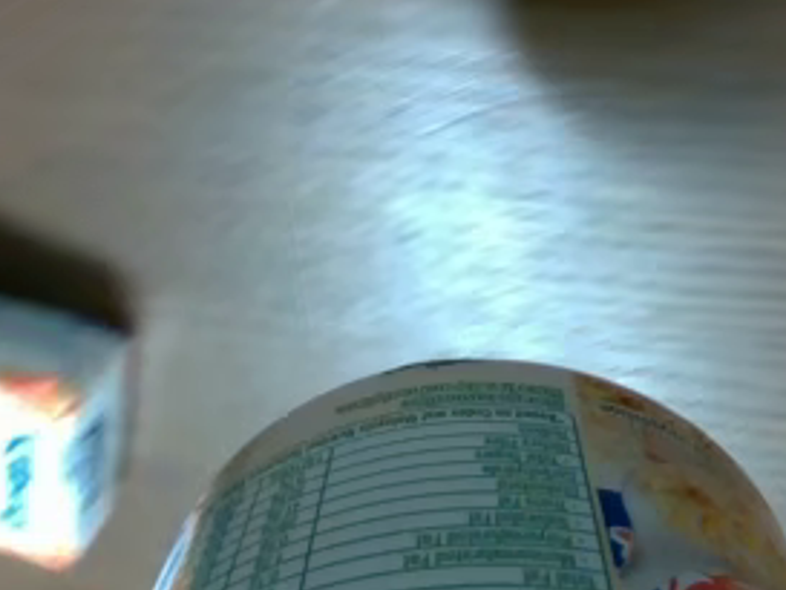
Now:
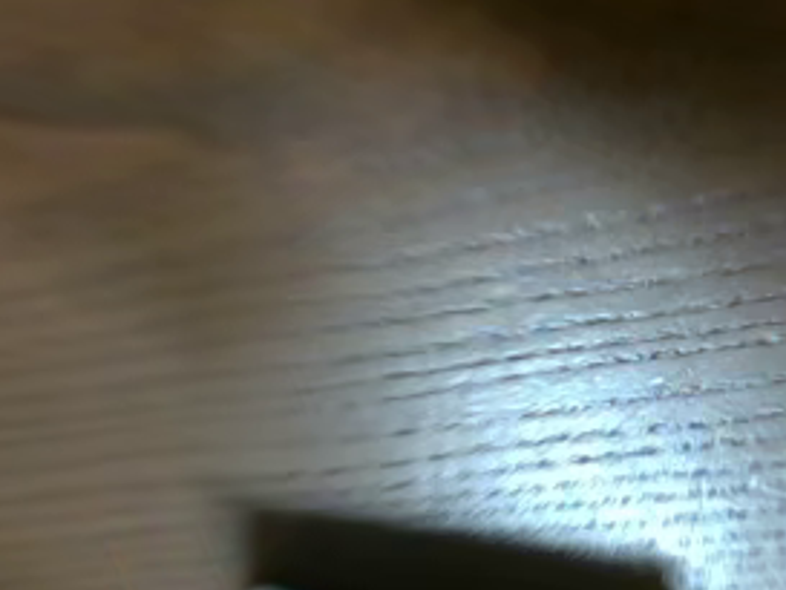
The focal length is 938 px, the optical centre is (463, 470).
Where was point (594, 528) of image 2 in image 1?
[51, 218]
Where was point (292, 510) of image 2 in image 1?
out of view
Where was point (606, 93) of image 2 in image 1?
out of view
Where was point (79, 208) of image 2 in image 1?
out of view
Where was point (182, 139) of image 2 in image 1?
out of view
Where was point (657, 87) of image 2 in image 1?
out of view
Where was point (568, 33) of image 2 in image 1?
out of view
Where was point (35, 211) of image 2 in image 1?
out of view
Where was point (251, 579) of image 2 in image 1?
out of view
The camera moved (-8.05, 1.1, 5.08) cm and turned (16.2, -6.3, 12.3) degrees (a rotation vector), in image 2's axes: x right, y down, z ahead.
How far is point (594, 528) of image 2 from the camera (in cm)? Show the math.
In image 1: (51, 218)
Lens distortion: small
Corrected for the turn = (51, 218) rotated by (-16.2, 6.3, -12.3) degrees = (163, 568)
Shift in x = 163 - 594 = -431 px
Pixels from centre = 163 - 463 = -300 px
Depth = (focal length × move right - pixels from centre × move ahead) / shift = (938 × (-8.05) - (-300) × 5.08) / (-431) = (-7550.9 - (-1524)) / (-431) = -6026.9 / (-431) = 14.0 cm
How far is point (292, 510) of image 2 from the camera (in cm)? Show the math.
In image 1: out of view, so can't triangulate
Depth ≈ 14.3 cm
